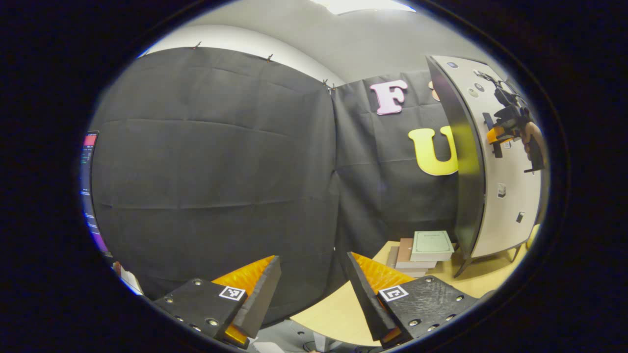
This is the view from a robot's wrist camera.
From where the camera sits, does the point at (333, 78) lie nearer than the point at (379, 79)? Return a boolean.
=> False
From where the camera sits, does the point at (340, 96) lie nearer than the point at (397, 181)? Return a boolean.
=> False
What's the distance from my viewpoint to the point at (291, 273), in inches?
=> The picture puts the point at (291, 273) at a depth of 30.2 inches.
please estimate depth for the point at (248, 154)
(Unit: inches)
=> Looking through the camera, the point at (248, 154) is about 27.5 inches away.
From this vantage point, how far off is the point at (261, 199), in inches?
=> The range from the camera to the point at (261, 199) is 28.6 inches.
What is the direct line distance between the point at (379, 79) and the point at (397, 181), in inches?
=> The point at (397, 181) lies at a distance from the point at (379, 79) of about 36.7 inches.
